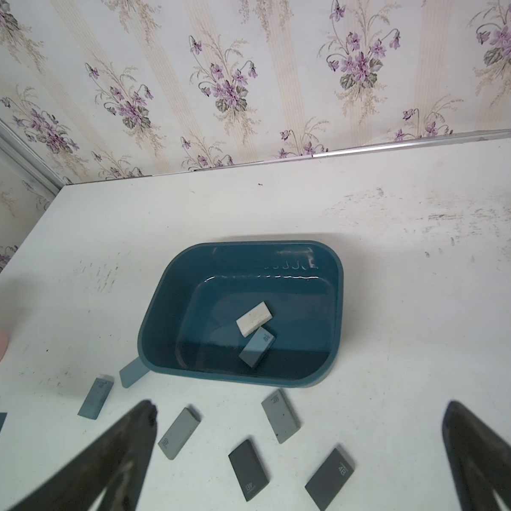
Give the lateral move that would center the gripper on the black eraser near (250, 472). Round it. Left: 5 centimeters.
Is the white eraser near (253, 320) within a radius of 50 centimeters around the gripper fingertips? (yes/no) Yes.
What vertical jog, in the gripper's own frame, puts the fingertips in line with the black eraser near (250, 472)? Round it. Down: 23 centimeters.
Distance from the jaw tips to the black eraser near (250, 472) along the approach axis? Round it. Roughly 11 centimeters.
